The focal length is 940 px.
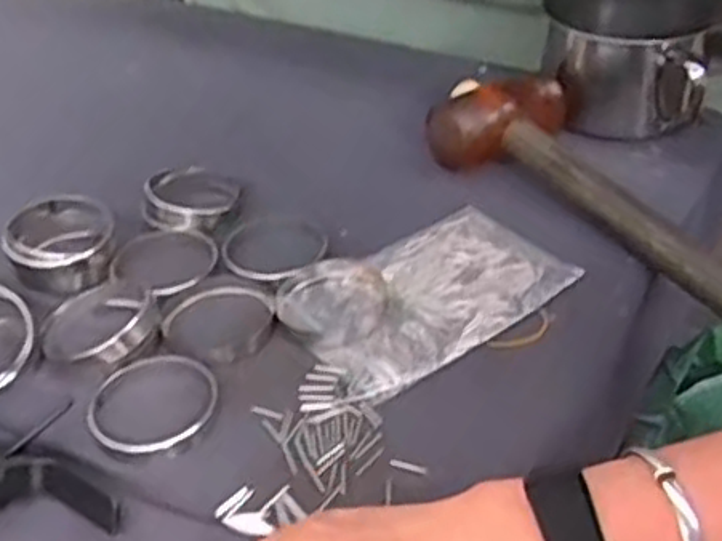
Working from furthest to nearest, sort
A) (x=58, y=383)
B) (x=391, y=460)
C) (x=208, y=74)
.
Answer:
1. (x=208, y=74)
2. (x=58, y=383)
3. (x=391, y=460)

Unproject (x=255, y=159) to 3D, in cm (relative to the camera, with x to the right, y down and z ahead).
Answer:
(-11.2, -11.8, 100.2)

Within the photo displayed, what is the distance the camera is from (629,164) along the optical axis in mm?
726

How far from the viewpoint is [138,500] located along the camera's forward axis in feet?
1.593

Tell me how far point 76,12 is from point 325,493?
716mm

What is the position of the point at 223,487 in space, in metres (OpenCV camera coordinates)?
(-0.072, 0.114, 0.495)

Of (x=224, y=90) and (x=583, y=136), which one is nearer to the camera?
(x=583, y=136)

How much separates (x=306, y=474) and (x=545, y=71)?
40.2 centimetres

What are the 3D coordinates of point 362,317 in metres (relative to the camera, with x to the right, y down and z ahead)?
(0.001, 0.030, 0.585)

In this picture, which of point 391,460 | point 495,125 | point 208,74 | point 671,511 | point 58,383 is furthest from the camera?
point 208,74

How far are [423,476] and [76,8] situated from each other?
0.730 meters

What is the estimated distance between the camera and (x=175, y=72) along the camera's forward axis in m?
0.996

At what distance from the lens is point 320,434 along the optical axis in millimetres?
518

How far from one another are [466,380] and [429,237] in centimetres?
13.2

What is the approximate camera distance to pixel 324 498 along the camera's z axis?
48.6 cm

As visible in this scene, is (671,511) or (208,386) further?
(208,386)

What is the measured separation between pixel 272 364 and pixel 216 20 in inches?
20.24

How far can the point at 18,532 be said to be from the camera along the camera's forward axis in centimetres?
48.0

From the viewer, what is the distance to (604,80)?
0.717 metres

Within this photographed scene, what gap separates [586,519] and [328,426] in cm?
19.2

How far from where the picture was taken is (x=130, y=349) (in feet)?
1.887

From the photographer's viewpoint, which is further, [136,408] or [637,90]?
[637,90]

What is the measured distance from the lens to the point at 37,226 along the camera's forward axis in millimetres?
647
